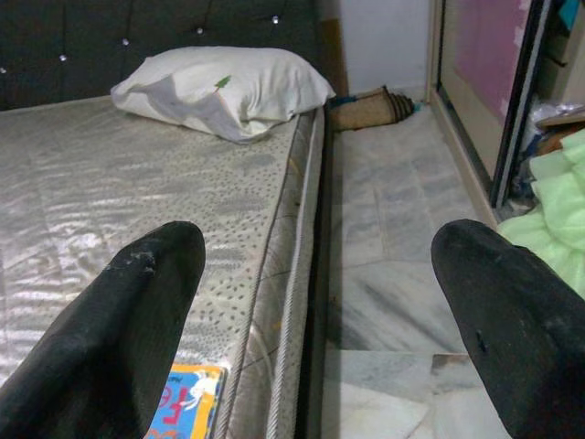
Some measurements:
1. Estimate how far the spot at 555,295 lies from the spot at 52,165 in the physical scene.
1.224 m
2. What is the depth value of the spot at 168,272?
0.077 m
3. Is the spot at 555,295 nearer than 0.049 m to the camera or not? Return a boolean.
false
4. How far does the camera sit from the spot at 218,401?
0.435 m
5. Report the depth value at the spot at 52,165.
1.037 m
